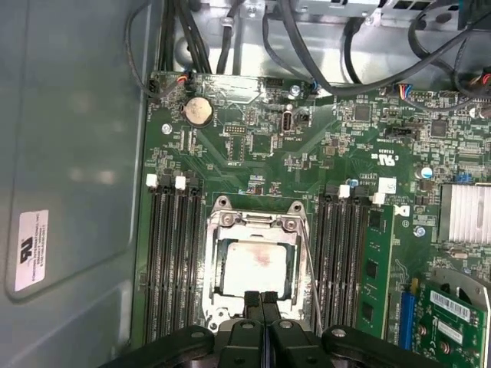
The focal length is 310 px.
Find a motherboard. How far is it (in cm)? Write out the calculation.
Position in the image: (270, 174)
Edges: (310, 324), (323, 94)
Apparent size = √((323 − 310)² + (324 − 94)²) = 230 px
Actual size ≈ 17.2 cm
Depth = focal length × actual size / apparent size = 310 × 17.2 / 230 = 23.2 cm
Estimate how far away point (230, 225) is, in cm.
22.2
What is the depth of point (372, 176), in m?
0.227
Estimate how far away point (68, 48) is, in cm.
13.3
